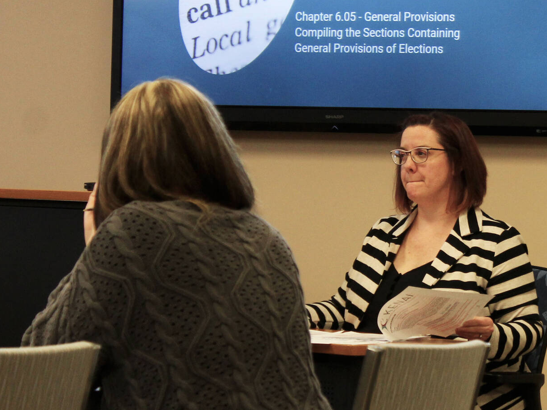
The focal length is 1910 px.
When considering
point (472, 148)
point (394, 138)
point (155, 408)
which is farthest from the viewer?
point (394, 138)

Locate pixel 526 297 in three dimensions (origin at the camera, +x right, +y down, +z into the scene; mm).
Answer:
(662, 242, 5002)

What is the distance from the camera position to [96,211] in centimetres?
321

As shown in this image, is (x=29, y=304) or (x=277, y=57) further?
(x=277, y=57)

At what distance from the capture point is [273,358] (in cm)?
297

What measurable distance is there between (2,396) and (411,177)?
3110mm

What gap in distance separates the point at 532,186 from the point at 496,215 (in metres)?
0.18

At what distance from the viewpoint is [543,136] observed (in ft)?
22.4

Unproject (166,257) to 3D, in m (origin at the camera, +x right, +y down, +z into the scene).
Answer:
(-0.16, 0.08, 2.87)

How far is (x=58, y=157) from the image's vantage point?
7899mm

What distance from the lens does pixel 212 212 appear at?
118 inches

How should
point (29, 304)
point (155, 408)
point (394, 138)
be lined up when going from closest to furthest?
point (155, 408), point (29, 304), point (394, 138)

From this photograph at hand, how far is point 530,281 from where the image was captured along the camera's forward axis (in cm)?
505

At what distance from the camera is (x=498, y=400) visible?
4.80m

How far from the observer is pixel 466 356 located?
332 cm

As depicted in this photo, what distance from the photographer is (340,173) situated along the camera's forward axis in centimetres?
728

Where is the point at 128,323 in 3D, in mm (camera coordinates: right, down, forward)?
(-218, 178, 2871)

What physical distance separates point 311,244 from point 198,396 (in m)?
4.47

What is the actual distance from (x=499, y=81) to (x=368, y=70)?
0.53 m

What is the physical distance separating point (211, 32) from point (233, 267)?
15.1 feet

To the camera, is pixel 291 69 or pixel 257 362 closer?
pixel 257 362

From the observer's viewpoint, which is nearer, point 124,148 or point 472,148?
point 124,148

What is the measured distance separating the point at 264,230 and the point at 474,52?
3.91 m
